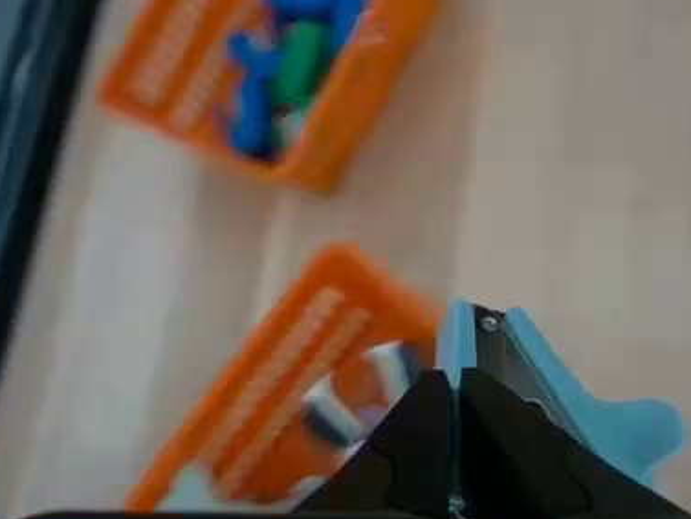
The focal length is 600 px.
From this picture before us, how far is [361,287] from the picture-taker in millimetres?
225

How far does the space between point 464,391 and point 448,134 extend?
0.20 metres

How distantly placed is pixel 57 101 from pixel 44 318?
0.418 ft

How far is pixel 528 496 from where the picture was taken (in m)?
0.06

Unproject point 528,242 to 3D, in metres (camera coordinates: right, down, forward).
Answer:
(0.079, -0.007, 0.249)

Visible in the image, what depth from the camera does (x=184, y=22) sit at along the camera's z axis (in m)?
0.30

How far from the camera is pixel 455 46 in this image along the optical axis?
0.29 metres

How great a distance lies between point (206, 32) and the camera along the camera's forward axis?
310 millimetres

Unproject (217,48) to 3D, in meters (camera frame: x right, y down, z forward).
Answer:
(-0.065, -0.108, 0.317)

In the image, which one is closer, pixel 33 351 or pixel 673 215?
pixel 673 215

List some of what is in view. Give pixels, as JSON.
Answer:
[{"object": "light blue stapler", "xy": [581, 406]}]

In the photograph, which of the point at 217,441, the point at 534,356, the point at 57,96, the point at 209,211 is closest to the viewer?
the point at 534,356

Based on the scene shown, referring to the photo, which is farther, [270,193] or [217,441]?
[270,193]

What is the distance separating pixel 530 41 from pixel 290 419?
20.2 cm

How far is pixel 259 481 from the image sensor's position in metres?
0.23

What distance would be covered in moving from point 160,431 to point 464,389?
0.23 m

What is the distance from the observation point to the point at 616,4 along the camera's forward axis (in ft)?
0.87

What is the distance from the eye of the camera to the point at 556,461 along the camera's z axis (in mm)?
66
